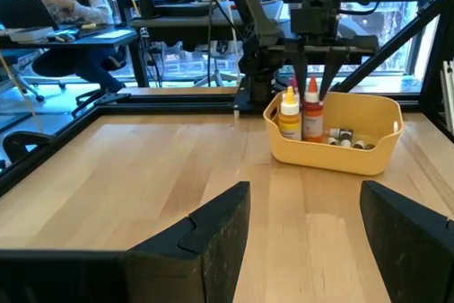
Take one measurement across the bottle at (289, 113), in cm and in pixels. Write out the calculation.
True span ≈ 7.8 cm
Edge pixels: (289, 87), (289, 138)
Apparent span = 138 - 87 = 51 px
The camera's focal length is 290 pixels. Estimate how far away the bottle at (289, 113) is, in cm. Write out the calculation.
Distance = focal length × true span / apparent span = 290 × 7.8 / 51 = 44.4 cm
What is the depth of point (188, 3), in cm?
100.3
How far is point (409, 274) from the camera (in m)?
0.07
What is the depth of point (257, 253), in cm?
32.4
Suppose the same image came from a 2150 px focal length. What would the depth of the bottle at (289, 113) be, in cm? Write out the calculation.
Distance = focal length × true span / apparent span = 2150 × 7.8 / 51 = 328.8 cm
